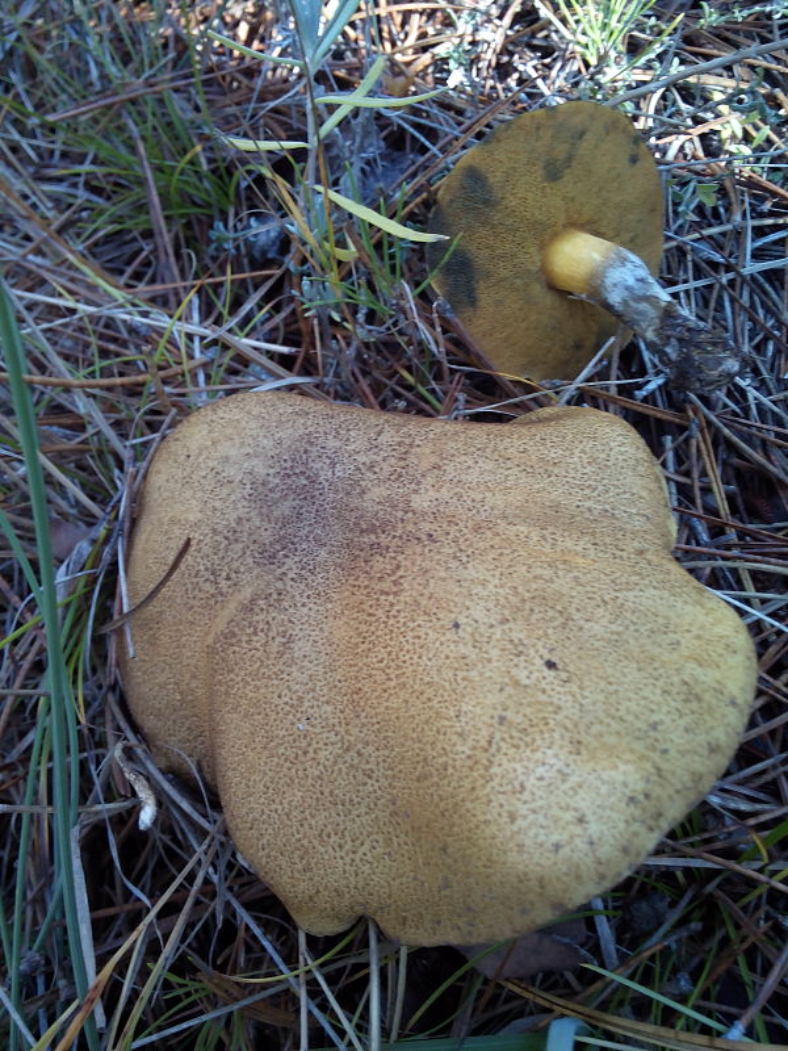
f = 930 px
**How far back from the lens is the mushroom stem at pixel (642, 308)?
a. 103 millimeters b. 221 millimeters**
b

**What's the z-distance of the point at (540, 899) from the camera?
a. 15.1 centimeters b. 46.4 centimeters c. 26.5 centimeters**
a

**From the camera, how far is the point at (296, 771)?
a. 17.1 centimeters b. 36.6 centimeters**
a

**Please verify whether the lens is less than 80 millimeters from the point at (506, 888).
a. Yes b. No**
b

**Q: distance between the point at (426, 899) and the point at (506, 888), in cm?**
1.7 centimeters

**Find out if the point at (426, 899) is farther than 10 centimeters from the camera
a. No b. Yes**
b

